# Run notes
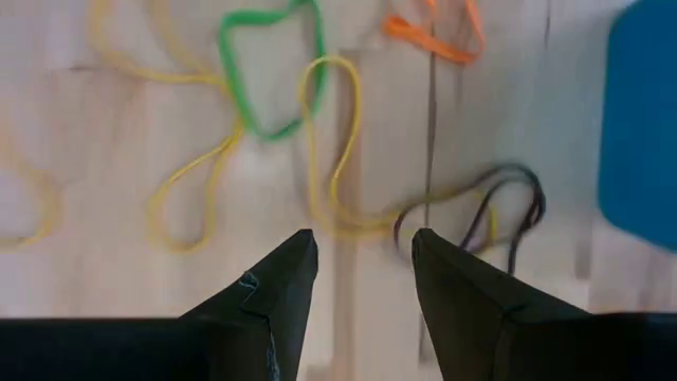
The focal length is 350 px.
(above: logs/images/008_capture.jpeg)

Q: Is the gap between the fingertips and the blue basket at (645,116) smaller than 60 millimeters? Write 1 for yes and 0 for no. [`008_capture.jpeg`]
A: 0
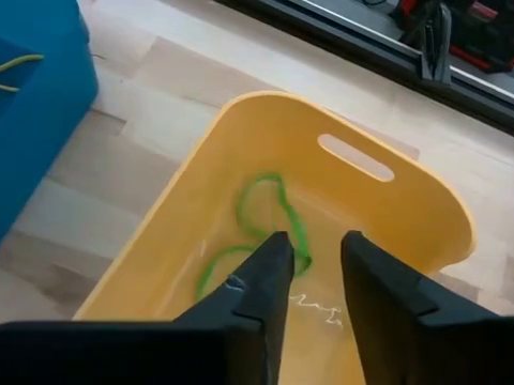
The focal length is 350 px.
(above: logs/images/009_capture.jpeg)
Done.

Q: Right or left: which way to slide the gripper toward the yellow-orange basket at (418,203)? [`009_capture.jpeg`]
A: right
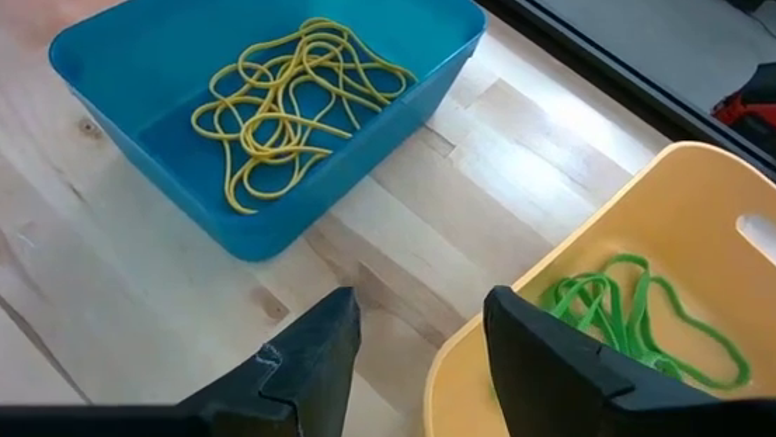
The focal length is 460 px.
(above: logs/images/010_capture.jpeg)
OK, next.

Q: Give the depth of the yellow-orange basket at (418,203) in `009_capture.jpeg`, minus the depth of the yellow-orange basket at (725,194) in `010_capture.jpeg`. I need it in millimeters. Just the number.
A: -30
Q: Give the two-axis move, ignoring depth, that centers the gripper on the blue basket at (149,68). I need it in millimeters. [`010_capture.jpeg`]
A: 134 to the left and 52 up
